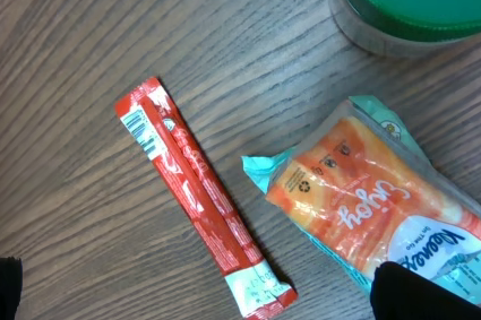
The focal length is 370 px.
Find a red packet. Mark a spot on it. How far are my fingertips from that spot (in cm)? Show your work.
Where the fingertips would meet: pixel (197, 279), depth ≈ 9.5 cm
Red packet: pixel (147, 111), depth ≈ 22.0 cm
Forward = object depth − fingertip depth = 22.0 − 9.5 = 12.5 cm
Right of the fingertips ≈ -3.0 cm
Down from the fingertips ≈ -5.4 cm
Total distance = √(forward² + right² + down²) = √(12.5² + (-3.0)² + (-5.4)²) = 13.9 cm
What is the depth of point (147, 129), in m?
0.220
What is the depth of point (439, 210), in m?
0.137
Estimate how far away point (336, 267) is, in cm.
20.7
